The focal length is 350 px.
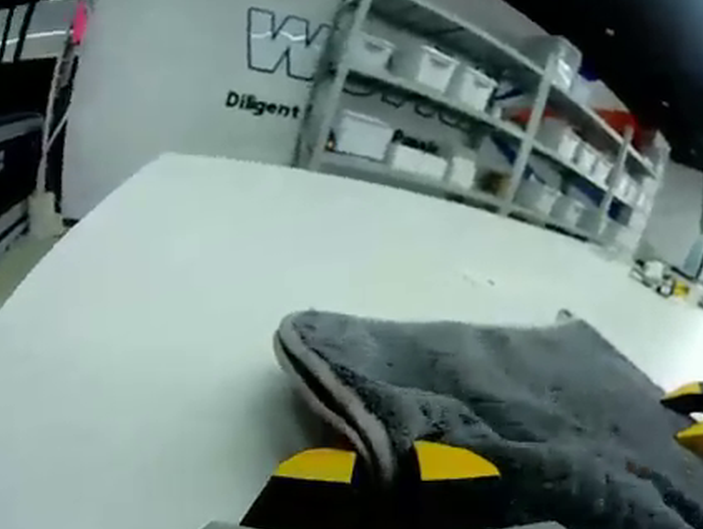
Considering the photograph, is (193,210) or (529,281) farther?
(529,281)

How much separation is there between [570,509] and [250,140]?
257.1 cm

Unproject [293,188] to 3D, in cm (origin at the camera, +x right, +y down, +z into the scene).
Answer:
(-10.5, -13.6, 61.8)

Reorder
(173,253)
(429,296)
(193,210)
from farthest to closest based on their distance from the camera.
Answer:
1. (193,210)
2. (429,296)
3. (173,253)

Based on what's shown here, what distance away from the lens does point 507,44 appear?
8.419 feet

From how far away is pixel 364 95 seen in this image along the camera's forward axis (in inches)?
96.96

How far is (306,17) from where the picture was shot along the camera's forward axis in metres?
2.054

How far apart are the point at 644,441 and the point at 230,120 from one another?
2577 mm

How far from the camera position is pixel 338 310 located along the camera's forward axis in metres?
0.268

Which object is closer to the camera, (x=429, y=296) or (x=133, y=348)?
(x=133, y=348)

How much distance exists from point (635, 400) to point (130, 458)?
34.1 centimetres

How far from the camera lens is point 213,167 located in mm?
649

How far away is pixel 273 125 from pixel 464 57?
166.7cm

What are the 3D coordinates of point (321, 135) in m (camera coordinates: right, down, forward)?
(-0.174, -0.719, 1.877)

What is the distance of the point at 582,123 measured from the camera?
2892 mm

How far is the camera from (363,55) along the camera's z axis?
6.188 ft

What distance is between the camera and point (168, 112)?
79.46 inches

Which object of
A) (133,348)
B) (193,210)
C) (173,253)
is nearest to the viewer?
(133,348)

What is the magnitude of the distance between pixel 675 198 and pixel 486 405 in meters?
6.325

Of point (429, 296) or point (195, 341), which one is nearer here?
point (195, 341)

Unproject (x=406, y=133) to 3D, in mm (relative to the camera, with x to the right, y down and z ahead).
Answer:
(430, -1064, 2708)

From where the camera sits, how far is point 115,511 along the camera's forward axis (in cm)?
8.3

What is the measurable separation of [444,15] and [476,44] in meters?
0.452
